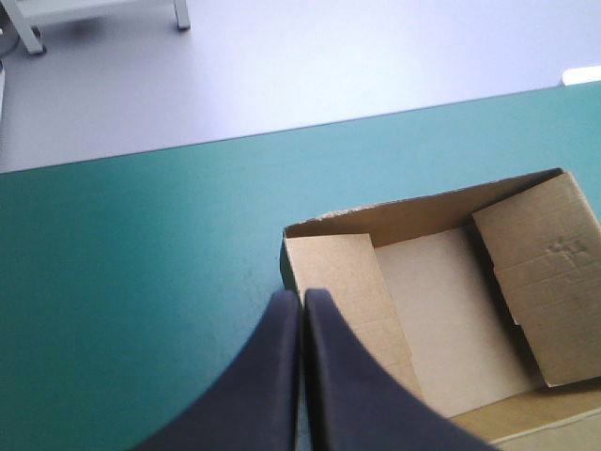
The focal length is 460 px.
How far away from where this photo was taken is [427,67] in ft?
5.373

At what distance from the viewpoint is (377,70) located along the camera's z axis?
162.4 centimetres

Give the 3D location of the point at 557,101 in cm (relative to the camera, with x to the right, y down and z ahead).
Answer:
(32.2, -12.5, 58.0)

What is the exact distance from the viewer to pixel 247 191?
503 mm

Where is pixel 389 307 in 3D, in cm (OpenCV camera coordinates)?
(7.7, 8.8, 38.9)

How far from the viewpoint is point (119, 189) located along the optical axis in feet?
1.636

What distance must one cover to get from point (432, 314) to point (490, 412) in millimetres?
95

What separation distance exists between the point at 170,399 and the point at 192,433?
0.382 meters

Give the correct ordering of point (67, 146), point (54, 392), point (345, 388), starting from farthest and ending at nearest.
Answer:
point (67, 146) > point (54, 392) > point (345, 388)

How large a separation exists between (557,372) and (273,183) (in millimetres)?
316

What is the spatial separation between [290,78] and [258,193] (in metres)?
1.169

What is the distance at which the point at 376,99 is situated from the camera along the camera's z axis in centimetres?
156.4

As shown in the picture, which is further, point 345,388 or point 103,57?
point 103,57

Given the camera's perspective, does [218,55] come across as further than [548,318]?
Yes

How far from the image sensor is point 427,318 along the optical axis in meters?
0.446

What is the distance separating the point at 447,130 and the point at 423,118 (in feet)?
0.100

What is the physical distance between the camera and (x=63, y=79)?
1.553 metres

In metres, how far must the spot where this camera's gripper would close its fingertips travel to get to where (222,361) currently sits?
0.330

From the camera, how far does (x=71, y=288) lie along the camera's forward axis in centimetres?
44.4

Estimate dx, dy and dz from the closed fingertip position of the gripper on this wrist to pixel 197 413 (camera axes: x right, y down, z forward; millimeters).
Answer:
(-16, -1, -53)

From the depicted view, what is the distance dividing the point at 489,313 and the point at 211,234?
0.935ft

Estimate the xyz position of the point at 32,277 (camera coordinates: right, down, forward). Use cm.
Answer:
(-25.2, 7.2, 44.8)

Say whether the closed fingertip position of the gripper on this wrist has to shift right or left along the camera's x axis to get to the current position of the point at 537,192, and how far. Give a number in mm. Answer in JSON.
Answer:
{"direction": "right", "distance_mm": 210}

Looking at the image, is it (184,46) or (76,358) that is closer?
(76,358)

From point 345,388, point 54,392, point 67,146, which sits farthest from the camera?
point 67,146

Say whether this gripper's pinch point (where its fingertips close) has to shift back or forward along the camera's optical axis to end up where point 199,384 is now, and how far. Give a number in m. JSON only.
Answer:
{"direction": "forward", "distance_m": 0.292}

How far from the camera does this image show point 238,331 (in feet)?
1.424
